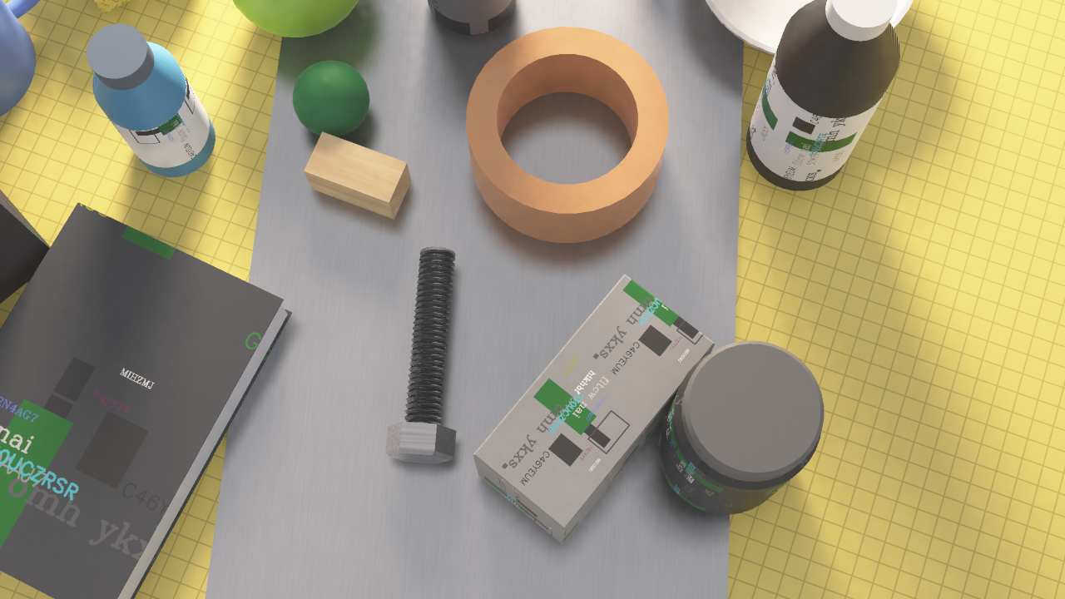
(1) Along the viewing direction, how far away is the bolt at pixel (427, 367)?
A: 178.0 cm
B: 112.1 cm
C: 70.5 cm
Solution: C
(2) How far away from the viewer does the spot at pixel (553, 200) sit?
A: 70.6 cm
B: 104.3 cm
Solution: A
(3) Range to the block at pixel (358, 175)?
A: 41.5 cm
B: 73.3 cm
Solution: B
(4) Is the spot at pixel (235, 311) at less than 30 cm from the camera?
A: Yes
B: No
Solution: B
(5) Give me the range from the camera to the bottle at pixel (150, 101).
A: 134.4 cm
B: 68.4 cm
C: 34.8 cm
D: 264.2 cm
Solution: B
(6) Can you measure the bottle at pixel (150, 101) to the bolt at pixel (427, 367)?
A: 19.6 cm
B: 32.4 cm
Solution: A
